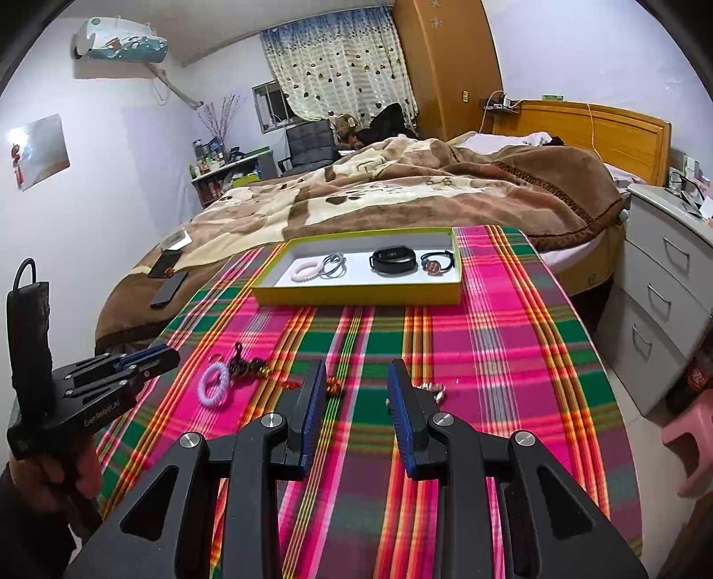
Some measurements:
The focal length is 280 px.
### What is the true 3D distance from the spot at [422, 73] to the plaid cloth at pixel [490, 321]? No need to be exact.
about 229 centimetres

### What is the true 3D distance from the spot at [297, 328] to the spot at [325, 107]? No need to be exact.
about 265 centimetres

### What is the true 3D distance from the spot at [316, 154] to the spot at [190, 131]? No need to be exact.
about 137 centimetres

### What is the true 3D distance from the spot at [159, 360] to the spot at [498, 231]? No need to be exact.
about 52 centimetres

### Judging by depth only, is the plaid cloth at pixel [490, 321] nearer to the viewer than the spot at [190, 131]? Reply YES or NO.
YES

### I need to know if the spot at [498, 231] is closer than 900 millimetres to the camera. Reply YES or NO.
YES

